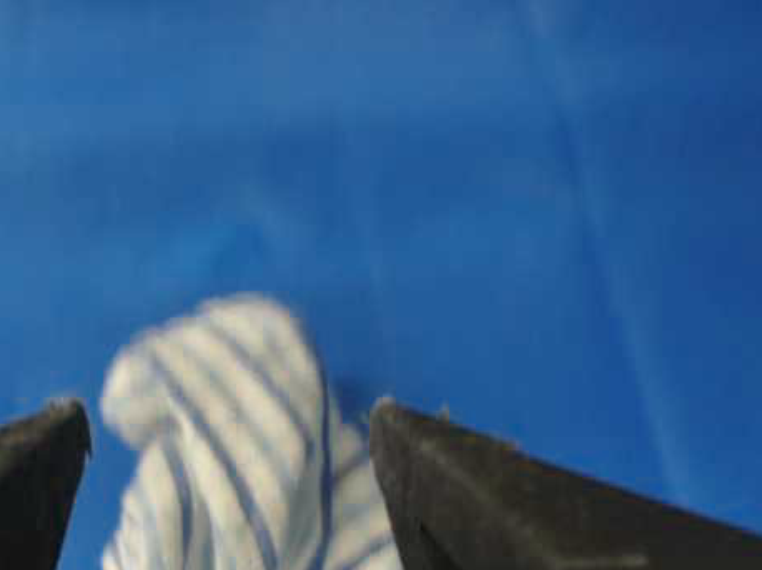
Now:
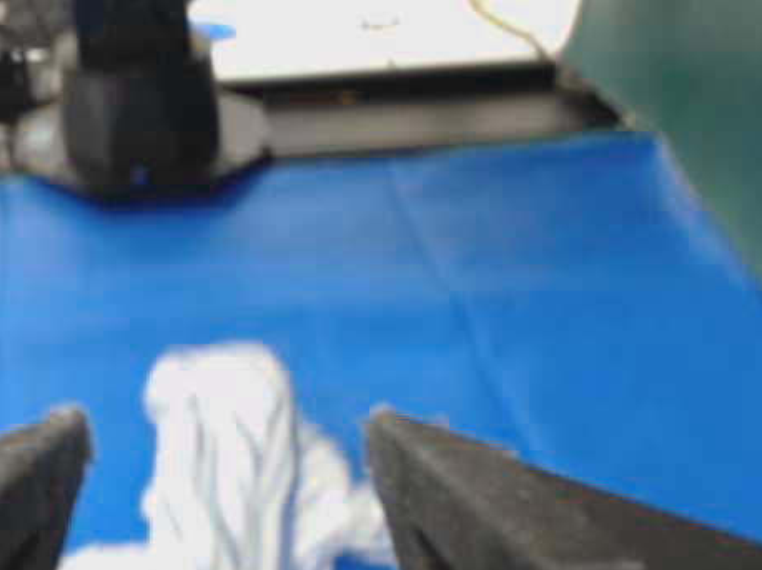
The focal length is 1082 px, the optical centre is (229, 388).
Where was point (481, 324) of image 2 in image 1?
[592, 176]
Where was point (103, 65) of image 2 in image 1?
out of view
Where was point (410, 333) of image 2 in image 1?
[489, 188]
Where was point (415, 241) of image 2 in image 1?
[502, 7]
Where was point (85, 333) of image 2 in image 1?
[23, 171]
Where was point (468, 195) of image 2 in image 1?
out of view
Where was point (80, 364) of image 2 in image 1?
[16, 232]
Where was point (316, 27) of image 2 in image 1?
out of view
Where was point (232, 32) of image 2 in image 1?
out of view
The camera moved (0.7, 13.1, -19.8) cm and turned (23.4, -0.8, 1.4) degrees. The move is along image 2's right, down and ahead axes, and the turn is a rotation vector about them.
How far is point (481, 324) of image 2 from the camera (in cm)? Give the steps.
Same point in image 1: (592, 176)
Lens distortion: small
Without the rotation = (592, 176) rotated by (-23.4, 0.8, -1.4) degrees = (610, 615)
Shift in y = 615 − 324 = 291 px
Pixels from centre = 615 − 388 = 227 px
Depth = (focal length × move down − pixels from centre × move ahead) / shift = (1082 × 13.1 − 227 × (-19.8)) / 291 = (14174.2 − (-4494.6)) / 291 = 18668.8 / 291 = 64.2 cm
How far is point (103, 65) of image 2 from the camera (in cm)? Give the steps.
Same point in image 1: out of view, so can't triangulate
Estimated depth ≈ 75.6 cm
